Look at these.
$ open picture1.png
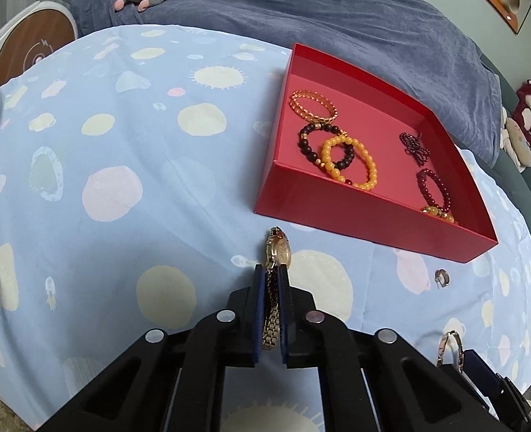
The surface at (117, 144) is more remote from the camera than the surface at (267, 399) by 0.058 meters.
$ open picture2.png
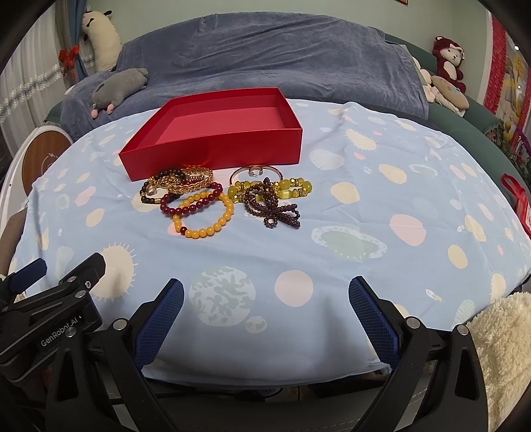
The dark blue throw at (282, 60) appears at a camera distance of 0.960 meters.
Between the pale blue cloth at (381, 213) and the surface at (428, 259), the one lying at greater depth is the pale blue cloth at (381, 213).
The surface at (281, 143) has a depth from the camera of 0.232 meters.
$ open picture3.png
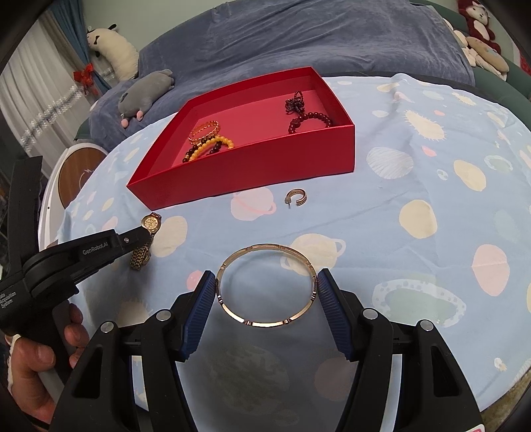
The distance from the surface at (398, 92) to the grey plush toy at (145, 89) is 1.258 meters.
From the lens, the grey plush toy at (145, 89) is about 0.865 meters away.
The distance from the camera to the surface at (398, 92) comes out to 0.233 meters.
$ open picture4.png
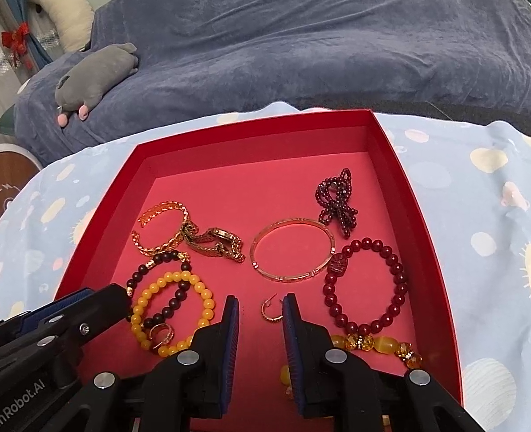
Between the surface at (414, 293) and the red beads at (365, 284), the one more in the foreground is the surface at (414, 293).
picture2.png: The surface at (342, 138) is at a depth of 0.296 meters.
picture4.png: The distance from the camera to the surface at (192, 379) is 0.068 meters.
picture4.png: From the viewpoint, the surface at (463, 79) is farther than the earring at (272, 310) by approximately 0.420 meters.
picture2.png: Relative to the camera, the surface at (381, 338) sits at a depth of 0.069 meters.
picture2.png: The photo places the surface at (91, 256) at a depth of 0.110 meters.
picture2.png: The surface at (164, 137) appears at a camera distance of 0.329 meters.
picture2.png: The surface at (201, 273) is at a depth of 0.161 meters.
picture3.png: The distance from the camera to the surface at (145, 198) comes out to 0.211 meters.
